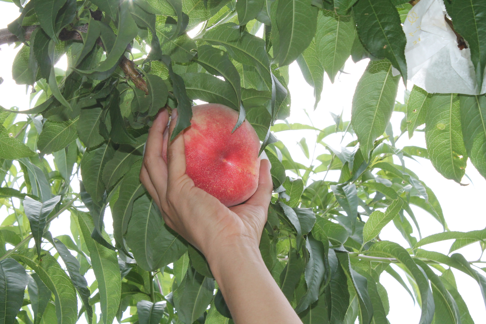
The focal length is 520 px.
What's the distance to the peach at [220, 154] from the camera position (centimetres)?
The camera is 40.5 centimeters from the peach at [220, 154].
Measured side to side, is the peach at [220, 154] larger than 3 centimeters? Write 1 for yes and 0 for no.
1
